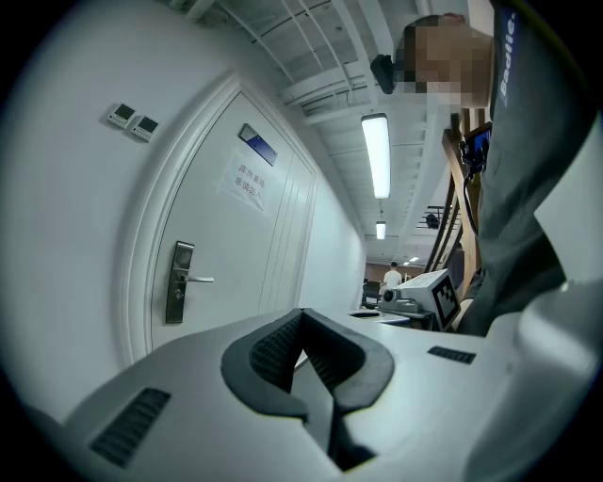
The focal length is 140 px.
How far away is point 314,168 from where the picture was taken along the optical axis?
1292mm

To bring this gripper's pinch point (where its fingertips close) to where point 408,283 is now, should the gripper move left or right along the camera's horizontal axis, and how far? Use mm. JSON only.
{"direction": "right", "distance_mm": 156}

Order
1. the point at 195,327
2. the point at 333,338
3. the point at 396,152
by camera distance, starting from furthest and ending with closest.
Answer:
the point at 396,152, the point at 195,327, the point at 333,338

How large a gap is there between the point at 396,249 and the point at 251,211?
467.8 cm

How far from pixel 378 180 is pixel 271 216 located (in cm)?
135.0

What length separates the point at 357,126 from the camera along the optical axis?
3.934 ft

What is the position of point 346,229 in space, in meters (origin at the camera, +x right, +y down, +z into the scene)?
(0.778, -0.203, 2.413)

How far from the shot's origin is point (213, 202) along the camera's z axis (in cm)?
56.4

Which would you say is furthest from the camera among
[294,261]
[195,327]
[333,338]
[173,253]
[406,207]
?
[406,207]

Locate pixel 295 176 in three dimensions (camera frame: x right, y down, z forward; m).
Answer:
(-0.050, -0.516, 1.078)

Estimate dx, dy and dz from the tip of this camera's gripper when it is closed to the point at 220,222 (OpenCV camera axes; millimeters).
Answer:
(-380, -138, 493)

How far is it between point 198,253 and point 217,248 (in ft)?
0.297

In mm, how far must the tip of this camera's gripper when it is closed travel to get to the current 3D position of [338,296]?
2377

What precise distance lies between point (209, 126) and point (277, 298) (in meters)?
1.087

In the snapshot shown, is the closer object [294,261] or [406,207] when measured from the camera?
[294,261]

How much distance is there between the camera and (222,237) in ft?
2.024

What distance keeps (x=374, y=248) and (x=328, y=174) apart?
3441mm

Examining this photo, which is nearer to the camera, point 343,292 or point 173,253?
point 173,253

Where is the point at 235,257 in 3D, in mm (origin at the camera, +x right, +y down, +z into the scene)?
(-336, 85, 678)

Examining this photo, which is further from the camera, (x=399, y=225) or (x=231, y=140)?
(x=399, y=225)

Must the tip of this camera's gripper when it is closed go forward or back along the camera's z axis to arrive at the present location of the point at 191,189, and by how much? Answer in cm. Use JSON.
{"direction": "forward", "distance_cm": 36.5}

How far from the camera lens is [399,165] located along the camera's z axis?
1.559m

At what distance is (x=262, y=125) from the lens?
74.0cm

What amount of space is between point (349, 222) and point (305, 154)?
1740mm

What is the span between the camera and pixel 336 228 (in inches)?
78.62

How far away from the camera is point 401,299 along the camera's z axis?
163mm

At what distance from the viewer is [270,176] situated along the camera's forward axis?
850mm
